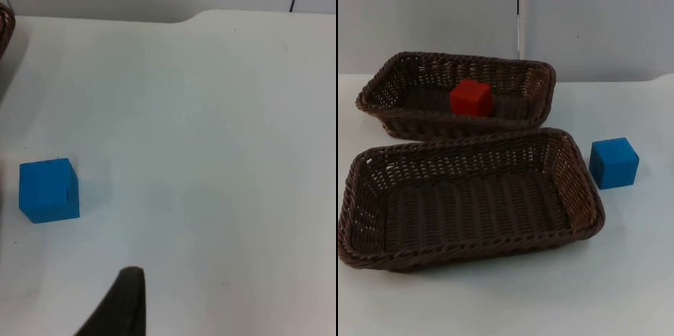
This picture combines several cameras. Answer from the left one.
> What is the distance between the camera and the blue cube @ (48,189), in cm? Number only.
42.3
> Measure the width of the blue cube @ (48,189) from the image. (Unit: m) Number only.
0.063
